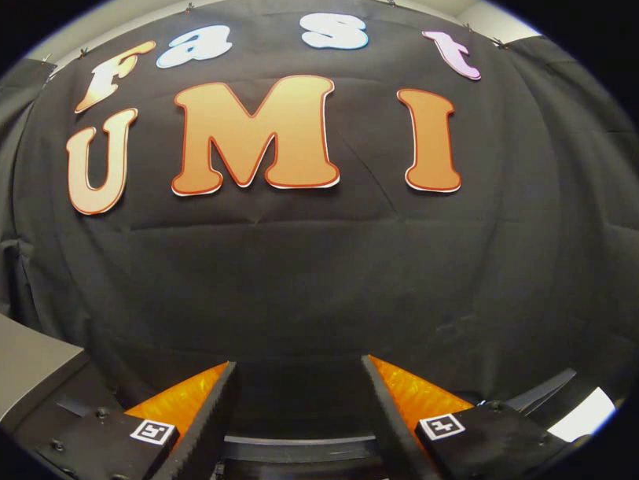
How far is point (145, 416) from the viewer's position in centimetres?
6.0

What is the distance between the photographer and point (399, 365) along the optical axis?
62.0 centimetres

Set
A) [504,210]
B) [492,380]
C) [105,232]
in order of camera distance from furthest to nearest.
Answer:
1. [492,380]
2. [504,210]
3. [105,232]

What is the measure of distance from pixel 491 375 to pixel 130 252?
133.2cm

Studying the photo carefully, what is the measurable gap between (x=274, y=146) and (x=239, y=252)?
277 mm

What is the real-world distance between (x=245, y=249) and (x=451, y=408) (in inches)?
20.40

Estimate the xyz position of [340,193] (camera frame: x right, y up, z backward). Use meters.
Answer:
(0.046, 0.114, -0.538)

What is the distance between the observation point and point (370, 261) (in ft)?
1.858

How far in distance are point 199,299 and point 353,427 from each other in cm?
74.5

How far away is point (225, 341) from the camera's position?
0.569 meters

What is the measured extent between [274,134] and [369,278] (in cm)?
42.7

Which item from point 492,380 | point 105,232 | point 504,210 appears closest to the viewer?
point 105,232

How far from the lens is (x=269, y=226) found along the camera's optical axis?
535mm

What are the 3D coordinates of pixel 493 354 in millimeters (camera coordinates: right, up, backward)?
(649, -453, -658)

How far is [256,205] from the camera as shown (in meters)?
0.526

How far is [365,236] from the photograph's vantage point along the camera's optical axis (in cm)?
55.6

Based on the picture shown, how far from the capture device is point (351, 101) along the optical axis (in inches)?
20.10

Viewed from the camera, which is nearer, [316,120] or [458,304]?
[316,120]

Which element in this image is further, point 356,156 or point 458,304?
point 458,304

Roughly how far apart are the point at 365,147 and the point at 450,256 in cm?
36.6

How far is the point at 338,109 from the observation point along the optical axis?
51.0cm

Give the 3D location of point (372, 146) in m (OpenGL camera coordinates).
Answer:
(0.123, 0.243, -0.530)
